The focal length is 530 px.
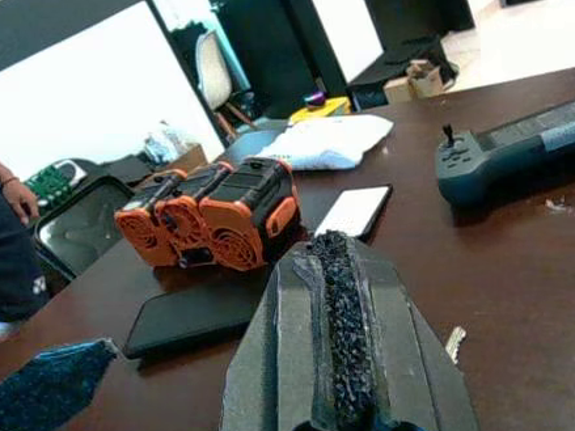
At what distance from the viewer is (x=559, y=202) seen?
1.518ft

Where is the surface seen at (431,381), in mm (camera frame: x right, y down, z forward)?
(20, 23, 75)

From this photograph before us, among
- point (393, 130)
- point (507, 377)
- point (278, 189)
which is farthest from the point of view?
point (393, 130)

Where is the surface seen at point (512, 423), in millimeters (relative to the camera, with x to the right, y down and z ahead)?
(123, 114, 299)

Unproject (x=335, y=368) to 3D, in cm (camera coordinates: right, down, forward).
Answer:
(0.7, 2.1, 7.6)

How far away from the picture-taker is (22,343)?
27.45 inches

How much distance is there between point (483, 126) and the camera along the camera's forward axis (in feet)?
2.116

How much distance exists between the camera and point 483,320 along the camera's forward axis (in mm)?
379

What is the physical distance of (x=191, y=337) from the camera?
1.627 feet

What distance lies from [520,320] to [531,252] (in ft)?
0.259

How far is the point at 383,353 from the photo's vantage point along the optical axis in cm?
7.7

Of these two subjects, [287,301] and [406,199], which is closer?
[287,301]

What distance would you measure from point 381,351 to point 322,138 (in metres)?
0.682

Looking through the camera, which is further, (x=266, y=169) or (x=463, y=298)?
(x=266, y=169)

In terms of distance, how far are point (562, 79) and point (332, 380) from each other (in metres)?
0.702

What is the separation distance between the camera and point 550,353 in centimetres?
33.0

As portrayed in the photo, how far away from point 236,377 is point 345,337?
0.67 inches

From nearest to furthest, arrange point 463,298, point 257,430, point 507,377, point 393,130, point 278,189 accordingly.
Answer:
point 257,430
point 507,377
point 463,298
point 278,189
point 393,130

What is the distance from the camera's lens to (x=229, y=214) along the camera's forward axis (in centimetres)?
52.3

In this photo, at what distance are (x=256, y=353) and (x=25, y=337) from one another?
0.741 meters

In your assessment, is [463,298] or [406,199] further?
[406,199]

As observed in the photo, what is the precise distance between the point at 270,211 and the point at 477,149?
0.205 metres

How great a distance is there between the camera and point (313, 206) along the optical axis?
0.652 metres
